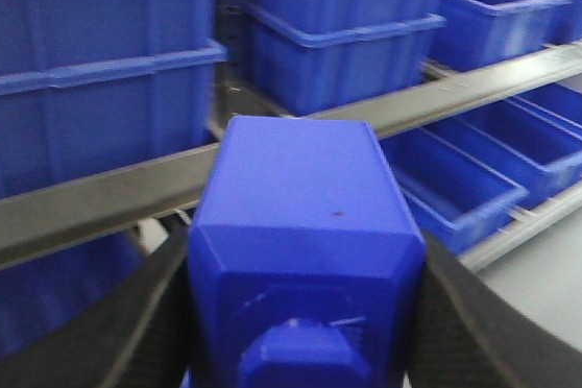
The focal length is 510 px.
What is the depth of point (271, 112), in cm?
93.2
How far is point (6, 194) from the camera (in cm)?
66.6
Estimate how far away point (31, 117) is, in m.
0.640
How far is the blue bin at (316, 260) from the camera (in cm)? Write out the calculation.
Actual size: about 4.4 cm
Endpoints: (189, 260), (422, 260)
Size in the image = 422 - 189 = 233 px
Distance from the camera = focal length * actual size / size in the image = 510 * 4.4 / 233 = 9.6 cm
